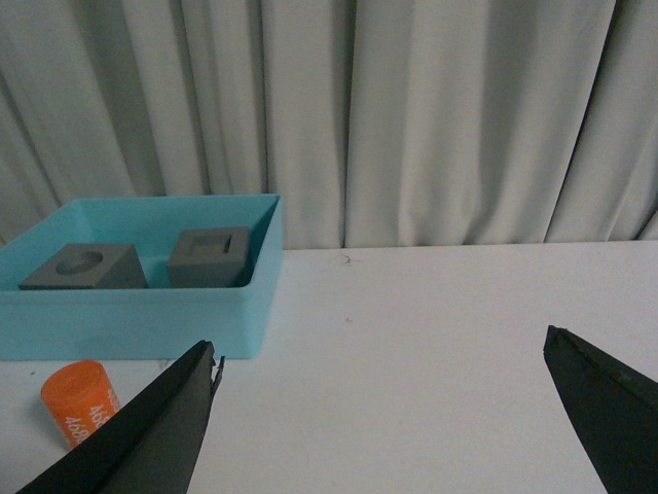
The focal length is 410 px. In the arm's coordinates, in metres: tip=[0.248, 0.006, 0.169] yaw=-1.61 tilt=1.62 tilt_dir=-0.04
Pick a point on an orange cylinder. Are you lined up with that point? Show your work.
Orange cylinder: at (78, 395)
Going straight down, the gripper lands: below the image
Error right in the image ≈ -0.219 m
Error up in the image ≈ 0.160 m
Image right, in the arm's axes = (cos(yaw), sin(yaw)) = (cos(-1.61), sin(-1.61)) = (-0.039, -0.999)
Image up, in the arm's axes = (-sin(yaw), cos(yaw)) = (0.999, -0.039)
Move = error right × image right + error up × image up = -0.219 × (-0.039, -0.999) + 0.160 × (0.999, -0.039) = (0.168, 0.213) m
Target = tip + move = (0.248, 0.006) + (0.168, 0.213) = (0.416, 0.219) m
Distance to move = √(0.168² + 0.213²) = 0.271 m
Lined up (within 0.02 m)? 0.271 ≥ 0.02, so no
